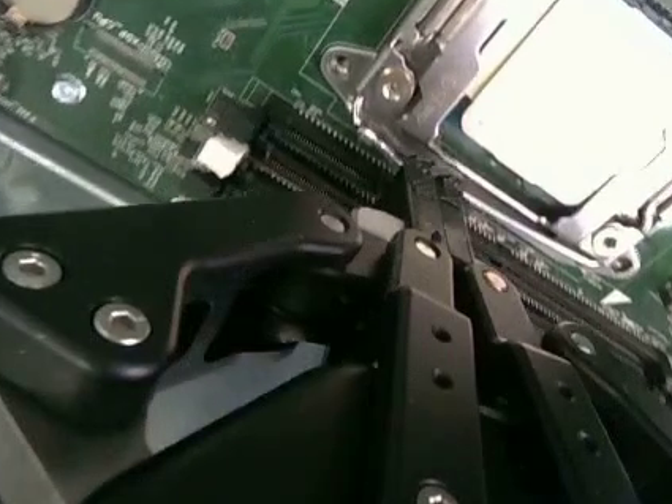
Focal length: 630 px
(1) For this image, determine the depth of the spot at (460, 470).
Solution: Roughly 6.9 cm.
(2) Please report the distance between the lens and the spot at (424, 76).
Solution: The camera is 13.9 cm from the spot at (424, 76).
(3) How far does the camera sit from the spot at (495, 414)?
Solution: 9.3 cm or so.
